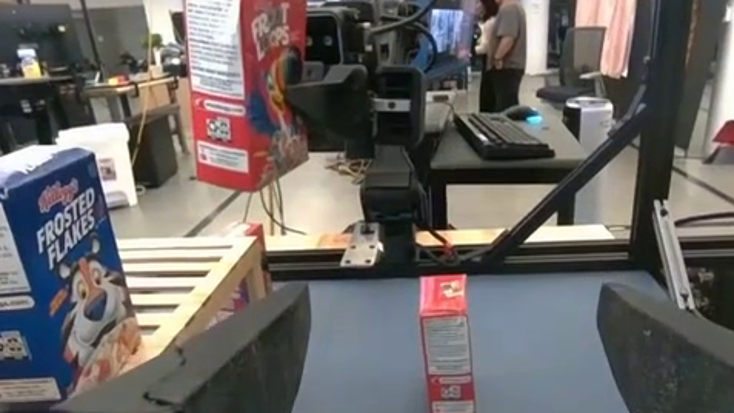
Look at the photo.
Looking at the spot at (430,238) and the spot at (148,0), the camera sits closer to the spot at (430,238).
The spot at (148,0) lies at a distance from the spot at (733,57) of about 200.7 inches.
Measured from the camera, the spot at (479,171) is 41.9 inches away.
